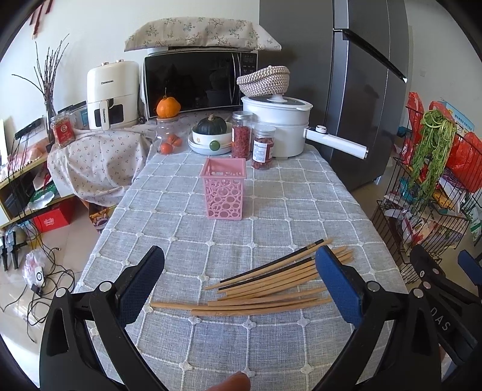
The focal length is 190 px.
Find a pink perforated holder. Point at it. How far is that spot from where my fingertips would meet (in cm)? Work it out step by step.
Where the fingertips would meet: pixel (240, 245), depth ~ 13.1 cm
Pink perforated holder: pixel (218, 204), depth ~ 34.4 cm
Ahead = object depth - fingertip depth = 34.4 - 13.1 = 21.3 cm
Right of the fingertips ~ -4.1 cm
Down from the fingertips ~ -2.0 cm
Distance = sqrt(ahead**2 + right**2 + down**2) = sqrt(21.3**2 + (-4.1)**2 + (-2.0)**2) = 21.8 cm
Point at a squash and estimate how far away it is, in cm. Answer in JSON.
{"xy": [213, 125], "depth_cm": 56.5}
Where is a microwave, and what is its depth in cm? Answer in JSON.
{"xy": [199, 78], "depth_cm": 58.9}
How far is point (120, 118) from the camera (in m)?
0.578
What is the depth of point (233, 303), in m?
0.221
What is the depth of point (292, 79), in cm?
71.7
